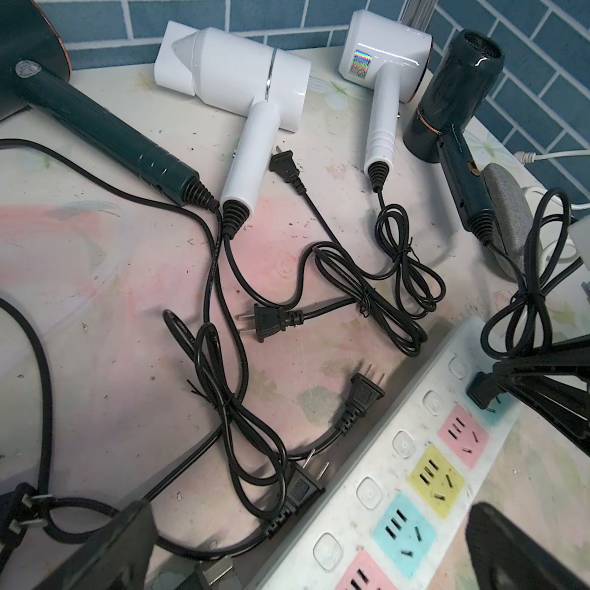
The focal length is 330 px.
An arrow in the image starts at the blow dryers located at (x=239, y=76) and ends at the power strip located at (x=382, y=470). Ignoring vertical movement, which way does it point, left or right?
=> right
Suppose the blow dryers located at (x=239, y=76) is centered in the frame; which way should the camera turn to center the power strip located at (x=382, y=470) instead, left or right?
=> right
Which is safer from a crop that removes the bottom part of the photo, the power strip located at (x=382, y=470) or the blow dryers located at (x=239, y=76)?
=> the blow dryers
Which side of the photo, bottom or top, should a crop start from so that the power strip located at (x=382, y=470) disappears before the blow dryers located at (x=239, y=76)?
=> bottom
In a depth map from this camera where larger values mean farther, would the blow dryers located at (x=239, y=76) have a larger value than the power strip located at (x=382, y=470)?
=> yes
